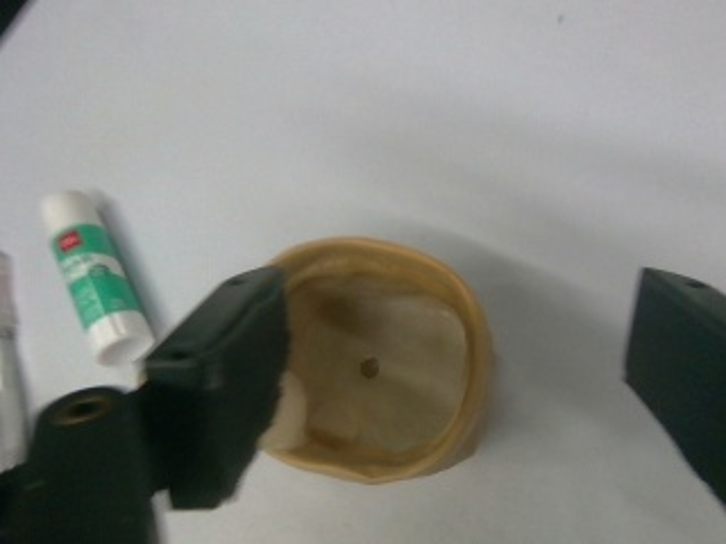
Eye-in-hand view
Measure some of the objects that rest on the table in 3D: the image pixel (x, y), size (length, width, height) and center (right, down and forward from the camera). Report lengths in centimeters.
green white glue stick: [116, 329]; [9.6, 2.6, 2.5]; [-12.9, 0.0, 25.6] cm

